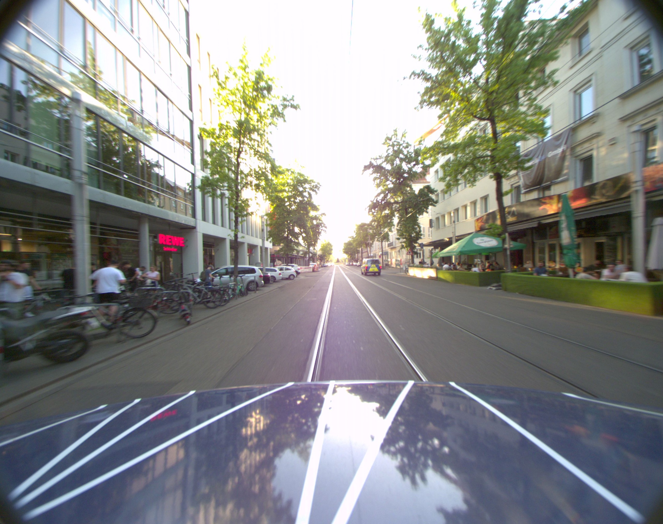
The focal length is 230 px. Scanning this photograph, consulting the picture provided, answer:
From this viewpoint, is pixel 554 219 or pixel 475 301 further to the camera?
pixel 554 219

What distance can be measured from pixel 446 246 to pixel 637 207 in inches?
834

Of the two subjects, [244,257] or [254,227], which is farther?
[254,227]

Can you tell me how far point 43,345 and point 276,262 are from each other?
137 ft

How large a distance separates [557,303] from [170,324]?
13.4 meters

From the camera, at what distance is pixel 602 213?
962cm

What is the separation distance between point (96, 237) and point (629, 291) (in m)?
25.3

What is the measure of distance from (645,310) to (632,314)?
316 millimetres

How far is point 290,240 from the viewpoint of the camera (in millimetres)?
26201

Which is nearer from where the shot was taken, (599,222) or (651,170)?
(651,170)

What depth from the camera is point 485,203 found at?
2135 centimetres

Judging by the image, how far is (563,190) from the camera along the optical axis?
546 inches

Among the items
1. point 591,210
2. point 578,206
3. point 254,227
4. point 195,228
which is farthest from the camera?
point 254,227

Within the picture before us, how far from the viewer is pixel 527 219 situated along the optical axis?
1359 cm

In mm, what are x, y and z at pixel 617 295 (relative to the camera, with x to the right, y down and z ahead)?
(8263, 896, 6754)

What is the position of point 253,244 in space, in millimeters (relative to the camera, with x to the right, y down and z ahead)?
(-8754, -2166, 25673)

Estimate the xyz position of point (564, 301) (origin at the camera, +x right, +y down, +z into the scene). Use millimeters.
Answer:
(8297, 1318, 8339)

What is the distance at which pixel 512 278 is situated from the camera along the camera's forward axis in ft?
35.2

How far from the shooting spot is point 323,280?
2242cm

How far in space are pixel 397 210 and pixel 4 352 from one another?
29342mm

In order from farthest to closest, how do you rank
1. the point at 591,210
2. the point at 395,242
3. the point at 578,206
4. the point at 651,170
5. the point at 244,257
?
1. the point at 395,242
2. the point at 244,257
3. the point at 578,206
4. the point at 591,210
5. the point at 651,170

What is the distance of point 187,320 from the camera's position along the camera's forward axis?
22.8ft

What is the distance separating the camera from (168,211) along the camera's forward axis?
591 inches
